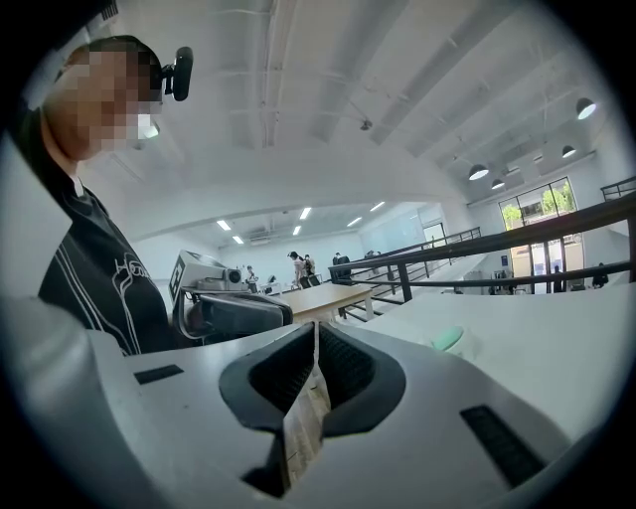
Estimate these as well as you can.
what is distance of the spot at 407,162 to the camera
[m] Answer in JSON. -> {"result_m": 3.804}
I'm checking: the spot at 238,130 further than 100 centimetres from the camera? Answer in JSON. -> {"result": true}
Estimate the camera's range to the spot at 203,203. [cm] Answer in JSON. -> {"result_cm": 227.9}
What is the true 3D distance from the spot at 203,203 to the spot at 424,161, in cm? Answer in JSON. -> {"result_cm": 641.1}
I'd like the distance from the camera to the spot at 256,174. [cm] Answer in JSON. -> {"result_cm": 257.7}
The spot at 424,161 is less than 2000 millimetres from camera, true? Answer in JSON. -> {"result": false}
